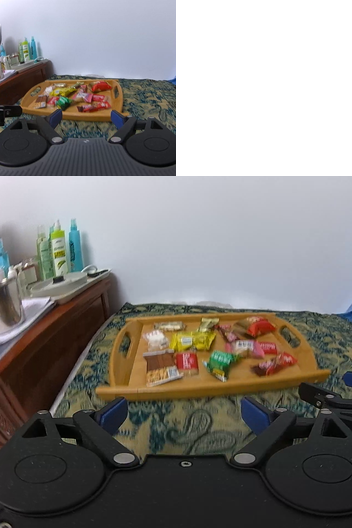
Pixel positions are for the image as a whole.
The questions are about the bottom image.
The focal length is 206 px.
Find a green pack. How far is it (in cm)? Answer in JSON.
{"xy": [221, 361], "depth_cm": 30.8}
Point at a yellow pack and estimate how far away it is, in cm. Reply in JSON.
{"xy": [192, 340], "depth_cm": 36.9}
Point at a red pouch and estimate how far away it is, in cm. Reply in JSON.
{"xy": [259, 327], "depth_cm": 40.6}
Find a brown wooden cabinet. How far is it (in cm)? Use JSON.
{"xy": [48, 346], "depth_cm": 32.5}
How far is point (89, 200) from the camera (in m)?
0.50
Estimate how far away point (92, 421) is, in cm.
8.2
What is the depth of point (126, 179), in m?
0.47
